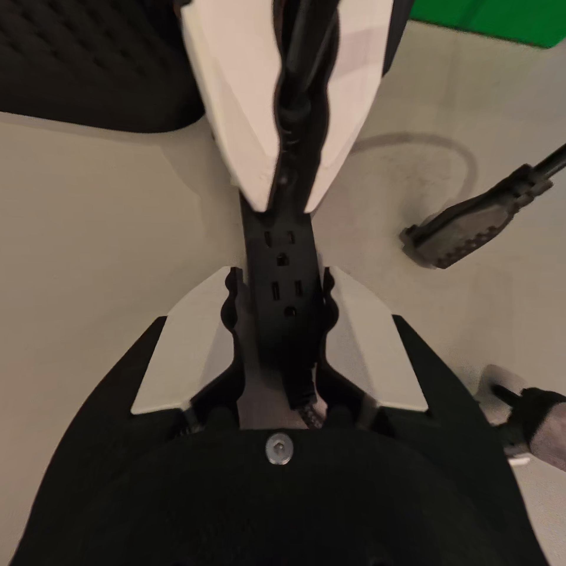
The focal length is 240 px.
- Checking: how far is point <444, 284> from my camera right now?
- 16.6 cm.
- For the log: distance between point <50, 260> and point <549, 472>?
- 33.5 cm.
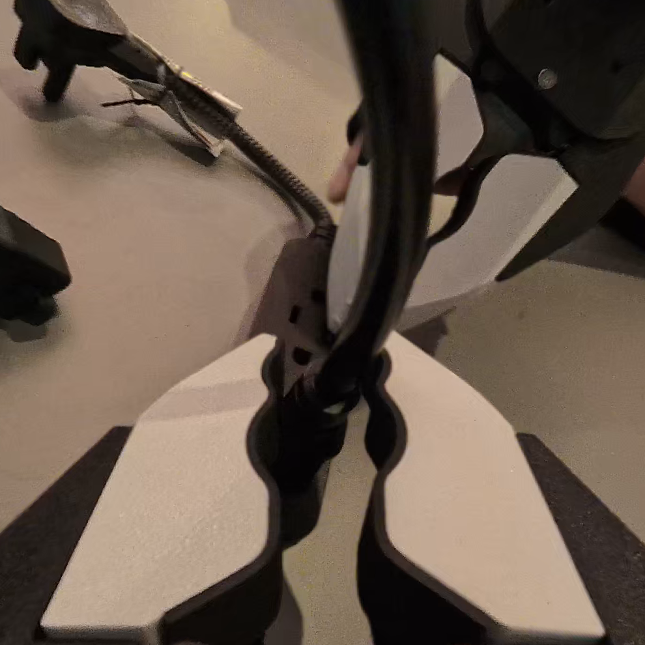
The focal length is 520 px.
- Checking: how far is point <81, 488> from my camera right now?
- 7.9 cm.
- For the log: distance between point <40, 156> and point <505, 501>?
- 22.3 cm.
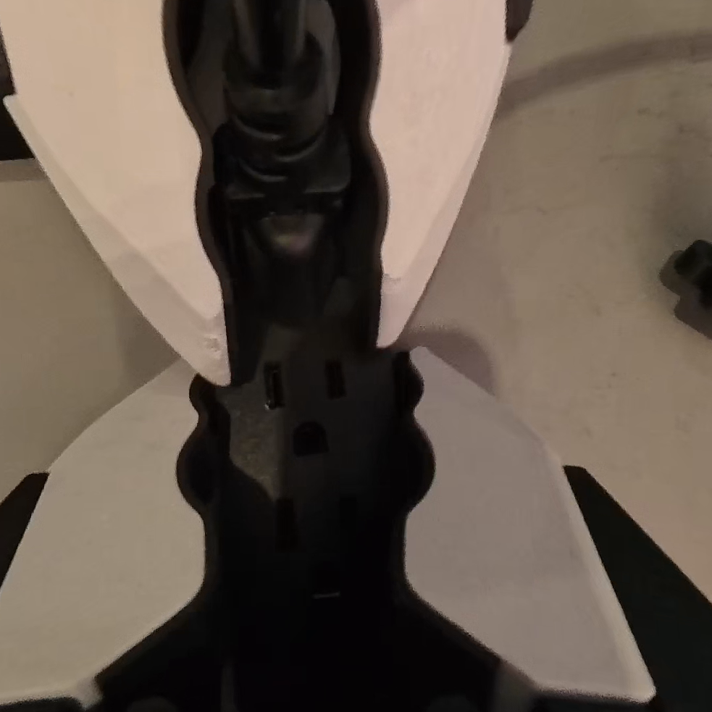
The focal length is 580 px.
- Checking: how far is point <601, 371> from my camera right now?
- 15.3 cm.
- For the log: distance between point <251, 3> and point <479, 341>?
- 10.3 cm.
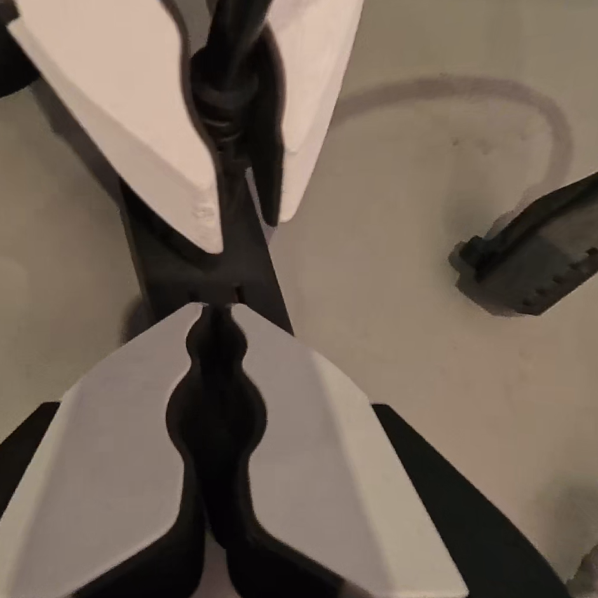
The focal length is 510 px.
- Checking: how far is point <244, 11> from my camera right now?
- 8.9 cm.
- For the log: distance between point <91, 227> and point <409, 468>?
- 12.9 cm.
